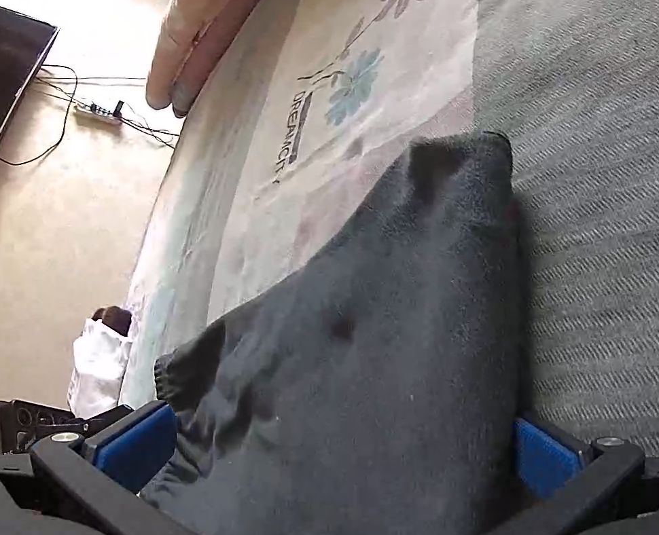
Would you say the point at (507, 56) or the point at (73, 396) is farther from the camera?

the point at (73, 396)

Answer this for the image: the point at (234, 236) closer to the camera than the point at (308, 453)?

no

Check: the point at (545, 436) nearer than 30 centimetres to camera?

yes

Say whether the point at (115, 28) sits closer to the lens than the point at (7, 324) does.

no

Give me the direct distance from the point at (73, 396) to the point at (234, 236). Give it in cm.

79.4 centimetres

